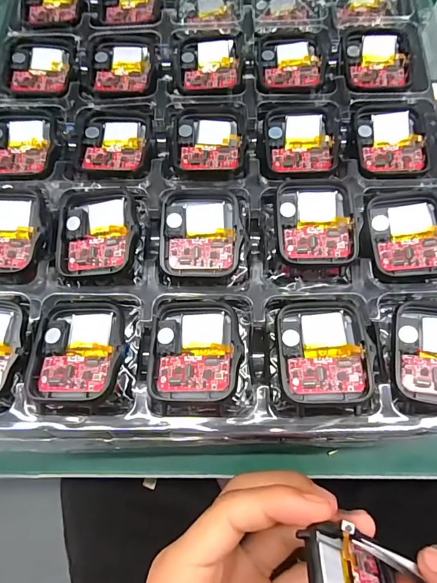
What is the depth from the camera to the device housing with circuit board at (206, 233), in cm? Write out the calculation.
Edge pixels: (201, 190), (201, 277)
Physical span parallel to the image plane ≈ 4.2 cm
Span in pixels = 277 − 190 = 87 px
Focal length ≈ 360 px
Depth = focal length × physical span ÷ span in pixels = 360 × 4.2 ÷ 87 = 17.4 cm
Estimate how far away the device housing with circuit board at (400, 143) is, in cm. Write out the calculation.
Edge pixels: (354, 137), (436, 137)
Physical span parallel to the image plane ≈ 4.3 cm
Span in pixels = 436 − 354 = 82 px
Depth = focal length × physical span ÷ span in pixels = 360 × 4.3 ÷ 82 = 18.9 cm
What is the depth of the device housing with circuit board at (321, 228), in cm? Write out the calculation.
Edge pixels: (316, 180), (316, 264)
Physical span parallel to the image plane ≈ 4.0 cm
Span in pixels = 264 − 180 = 84 px
Depth = focal length × physical span ÷ span in pixels = 360 × 4.0 ÷ 84 = 17.1 cm
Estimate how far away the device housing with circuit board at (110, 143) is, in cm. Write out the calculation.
Edge pixels: (79, 143), (152, 143)
Physical span parallel to the image plane ≈ 3.9 cm
Span in pixels = 152 − 79 = 73 px
Depth = focal length × physical span ÷ span in pixels = 360 × 3.9 ÷ 73 = 19.2 cm
